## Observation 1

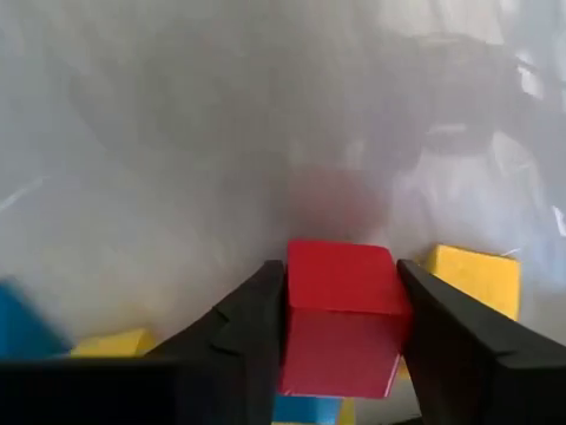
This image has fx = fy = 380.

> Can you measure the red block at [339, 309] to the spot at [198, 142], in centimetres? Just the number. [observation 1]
6.2
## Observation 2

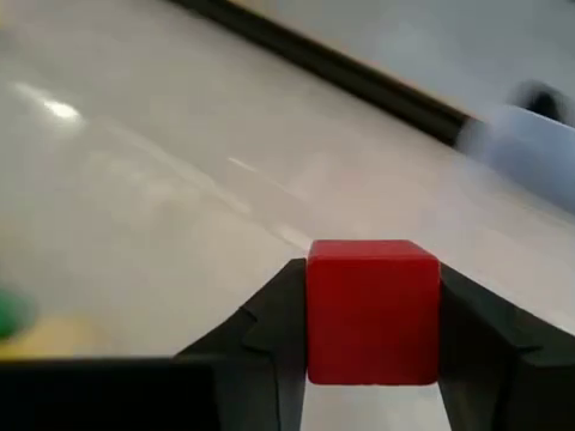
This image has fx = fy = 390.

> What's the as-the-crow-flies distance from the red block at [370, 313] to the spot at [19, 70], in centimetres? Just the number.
43.4
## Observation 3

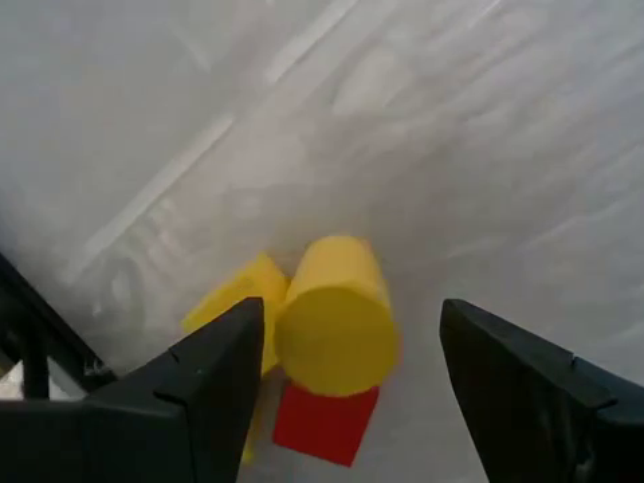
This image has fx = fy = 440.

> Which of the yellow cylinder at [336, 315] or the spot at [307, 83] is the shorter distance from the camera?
yellow cylinder at [336, 315]
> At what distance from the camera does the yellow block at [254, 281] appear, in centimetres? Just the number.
14.8
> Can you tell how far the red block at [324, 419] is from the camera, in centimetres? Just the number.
13.8
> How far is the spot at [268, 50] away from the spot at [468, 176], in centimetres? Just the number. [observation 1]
6.8
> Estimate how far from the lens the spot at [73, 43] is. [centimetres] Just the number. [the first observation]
10.1
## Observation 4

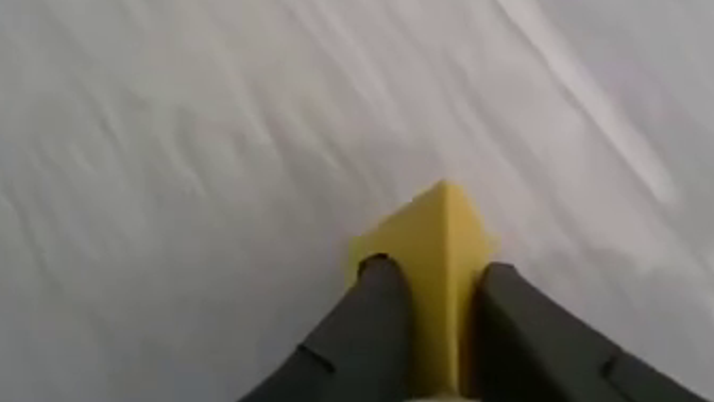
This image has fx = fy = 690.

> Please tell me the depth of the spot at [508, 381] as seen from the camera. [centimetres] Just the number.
8.2
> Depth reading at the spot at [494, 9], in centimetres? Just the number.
13.6
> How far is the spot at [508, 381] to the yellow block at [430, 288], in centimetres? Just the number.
1.9
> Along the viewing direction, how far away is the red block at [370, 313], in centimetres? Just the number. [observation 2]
8.3
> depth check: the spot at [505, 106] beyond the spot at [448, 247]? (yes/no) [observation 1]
no
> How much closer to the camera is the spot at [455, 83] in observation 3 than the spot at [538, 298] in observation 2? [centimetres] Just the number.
9.3
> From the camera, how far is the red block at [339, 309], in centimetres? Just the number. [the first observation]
8.5
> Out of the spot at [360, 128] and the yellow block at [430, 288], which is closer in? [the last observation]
yellow block at [430, 288]
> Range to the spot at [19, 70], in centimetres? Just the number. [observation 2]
38.6
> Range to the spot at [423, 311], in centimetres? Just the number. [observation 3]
16.6
